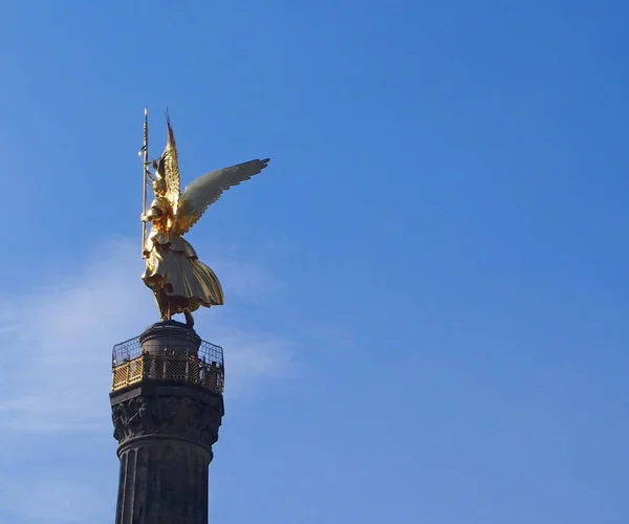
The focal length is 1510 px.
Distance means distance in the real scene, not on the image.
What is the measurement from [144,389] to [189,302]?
483cm

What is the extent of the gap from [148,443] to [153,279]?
7.16 meters

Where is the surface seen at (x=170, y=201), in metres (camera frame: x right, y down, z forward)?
(-6.01, -2.51, 63.09)

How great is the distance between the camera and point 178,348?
59.2 metres

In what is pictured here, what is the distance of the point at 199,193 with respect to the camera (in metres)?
63.7

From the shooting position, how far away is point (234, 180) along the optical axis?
6512cm

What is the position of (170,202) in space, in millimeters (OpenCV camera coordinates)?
(-6003, -2467, 63062)

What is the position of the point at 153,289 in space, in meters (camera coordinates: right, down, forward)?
(-6.51, 1.12, 61.22)

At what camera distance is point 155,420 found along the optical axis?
57.6 meters

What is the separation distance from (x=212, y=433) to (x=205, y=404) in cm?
124

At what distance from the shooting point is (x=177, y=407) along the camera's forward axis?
190 feet

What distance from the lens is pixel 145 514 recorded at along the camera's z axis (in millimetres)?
55750

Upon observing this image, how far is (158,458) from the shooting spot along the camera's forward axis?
5709 centimetres

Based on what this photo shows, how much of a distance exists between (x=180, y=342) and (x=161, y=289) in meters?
2.81

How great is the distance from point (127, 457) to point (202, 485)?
309cm

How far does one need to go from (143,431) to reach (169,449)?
126 centimetres

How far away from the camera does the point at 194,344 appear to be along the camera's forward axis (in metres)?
59.7

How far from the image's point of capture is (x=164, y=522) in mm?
55719
